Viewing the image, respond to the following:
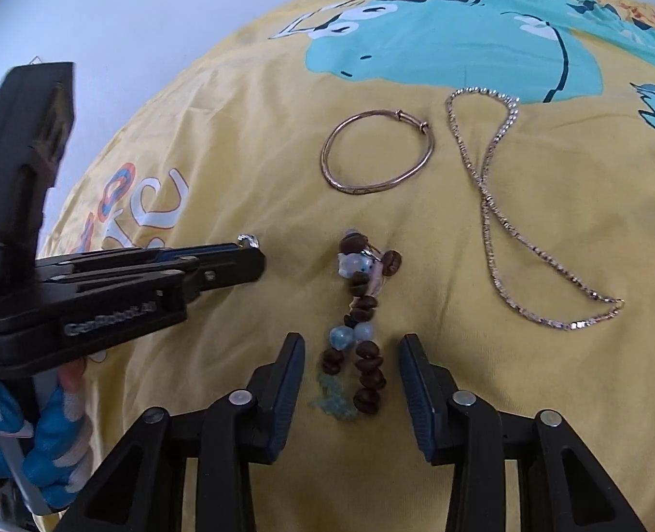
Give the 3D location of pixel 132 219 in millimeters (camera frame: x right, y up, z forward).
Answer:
(-184, 43, 234)

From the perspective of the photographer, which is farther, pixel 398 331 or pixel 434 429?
pixel 398 331

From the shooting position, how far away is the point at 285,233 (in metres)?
0.17

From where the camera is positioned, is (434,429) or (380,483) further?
(380,483)

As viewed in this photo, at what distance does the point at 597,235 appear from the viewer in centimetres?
9.4

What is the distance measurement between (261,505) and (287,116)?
257mm

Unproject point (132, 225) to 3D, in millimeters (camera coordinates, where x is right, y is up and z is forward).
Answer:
(-179, 36, 228)

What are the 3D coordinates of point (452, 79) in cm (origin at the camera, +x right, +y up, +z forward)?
(8.8, 13.6, 17.1)

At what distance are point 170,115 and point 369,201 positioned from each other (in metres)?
0.35

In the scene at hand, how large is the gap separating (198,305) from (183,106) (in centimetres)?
31.5

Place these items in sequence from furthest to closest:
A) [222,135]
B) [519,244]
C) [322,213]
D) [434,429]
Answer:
[222,135] > [322,213] > [519,244] > [434,429]

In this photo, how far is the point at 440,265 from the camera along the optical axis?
0.12 meters

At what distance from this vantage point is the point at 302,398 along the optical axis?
120 millimetres

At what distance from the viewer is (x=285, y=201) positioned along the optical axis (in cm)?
17.6

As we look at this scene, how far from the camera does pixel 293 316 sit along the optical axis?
0.14 m

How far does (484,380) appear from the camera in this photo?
3.74 inches

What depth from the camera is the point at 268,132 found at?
0.22 metres

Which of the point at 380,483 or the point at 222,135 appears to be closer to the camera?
the point at 380,483

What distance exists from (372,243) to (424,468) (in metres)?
0.10

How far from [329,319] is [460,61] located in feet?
0.73

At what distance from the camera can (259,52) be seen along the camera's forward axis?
34.2 cm

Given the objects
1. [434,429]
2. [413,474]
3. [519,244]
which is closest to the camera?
[434,429]

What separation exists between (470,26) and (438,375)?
0.34m
